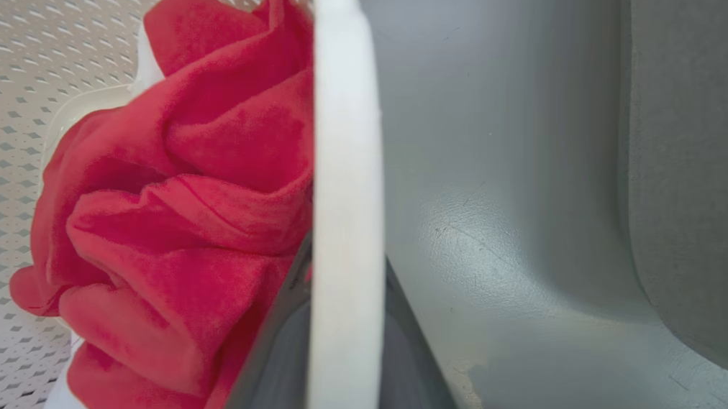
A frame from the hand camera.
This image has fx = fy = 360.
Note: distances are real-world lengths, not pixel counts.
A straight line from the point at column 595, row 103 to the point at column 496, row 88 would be 5.3 cm long.
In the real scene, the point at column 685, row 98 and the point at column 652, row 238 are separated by 7.8 cm, point to point.
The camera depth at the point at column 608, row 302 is 18.9 cm.
